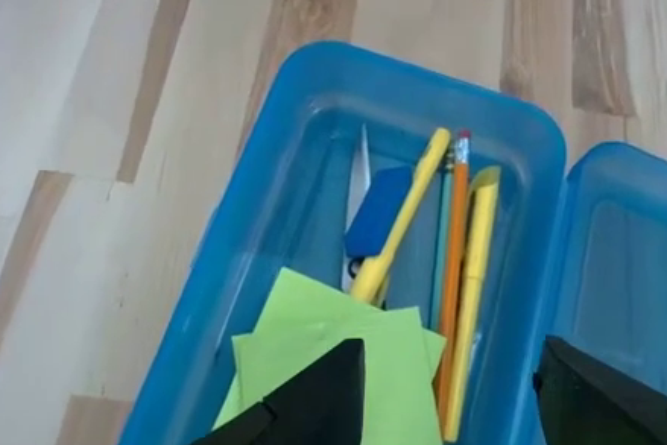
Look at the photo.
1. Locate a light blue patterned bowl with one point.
I don't see any light blue patterned bowl in this image.
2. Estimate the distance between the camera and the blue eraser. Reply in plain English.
The blue eraser sits about 0.235 m away.
